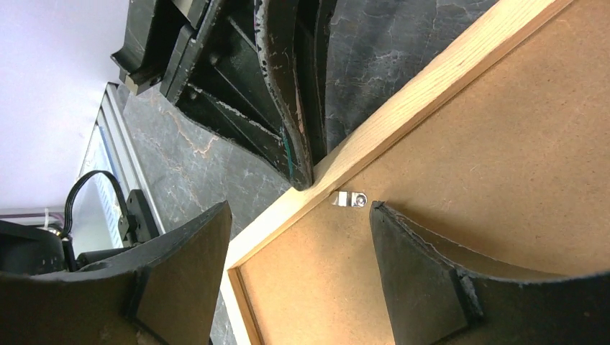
Relative to the jaws, the side-to-side position of the metal clip near (346,199) is 2.4 cm to the right.
The picture puts the metal clip near (346,199) at a depth of 16.4 cm.
